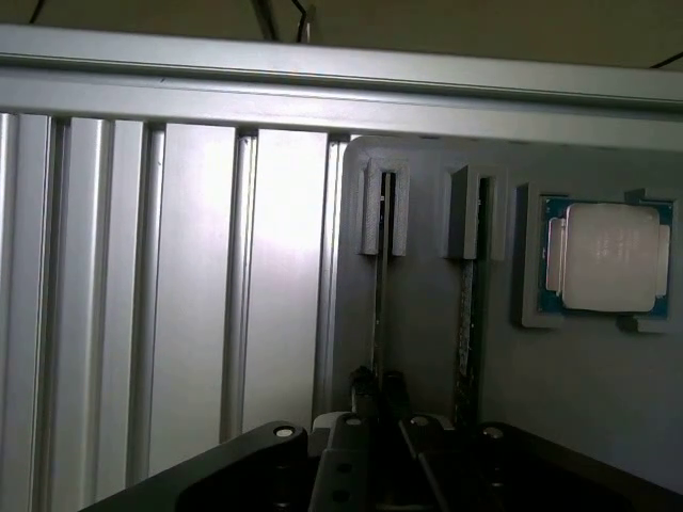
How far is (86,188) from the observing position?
6.98 inches

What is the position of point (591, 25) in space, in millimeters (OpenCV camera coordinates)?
(626, -589, 1036)

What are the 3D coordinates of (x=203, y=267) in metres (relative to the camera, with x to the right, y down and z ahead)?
(-0.059, 0.003, 0.180)

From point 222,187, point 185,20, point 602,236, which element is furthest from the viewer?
point 185,20

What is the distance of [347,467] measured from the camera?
86mm

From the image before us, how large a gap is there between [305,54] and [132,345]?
0.14 metres

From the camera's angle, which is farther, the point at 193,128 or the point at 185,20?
the point at 185,20

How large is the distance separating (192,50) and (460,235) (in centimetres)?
13.5

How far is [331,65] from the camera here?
178 mm

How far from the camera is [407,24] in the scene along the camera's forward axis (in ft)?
3.35

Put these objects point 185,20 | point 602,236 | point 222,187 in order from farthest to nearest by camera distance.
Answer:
1. point 185,20
2. point 222,187
3. point 602,236

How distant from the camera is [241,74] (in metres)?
0.18

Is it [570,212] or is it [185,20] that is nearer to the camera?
[570,212]

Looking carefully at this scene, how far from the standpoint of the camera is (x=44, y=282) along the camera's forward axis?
17.7 centimetres

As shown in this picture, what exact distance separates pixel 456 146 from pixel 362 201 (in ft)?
0.16

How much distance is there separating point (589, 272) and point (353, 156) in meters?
0.10

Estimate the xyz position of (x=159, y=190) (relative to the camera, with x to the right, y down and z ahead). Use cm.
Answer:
(-7.8, -3.0, 18.0)

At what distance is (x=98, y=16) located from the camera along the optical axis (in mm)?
1013

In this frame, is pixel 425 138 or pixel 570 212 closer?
pixel 570 212

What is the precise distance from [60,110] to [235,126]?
74 mm

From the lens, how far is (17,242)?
0.18 m

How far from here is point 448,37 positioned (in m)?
1.02

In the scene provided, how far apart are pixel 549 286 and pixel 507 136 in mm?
68
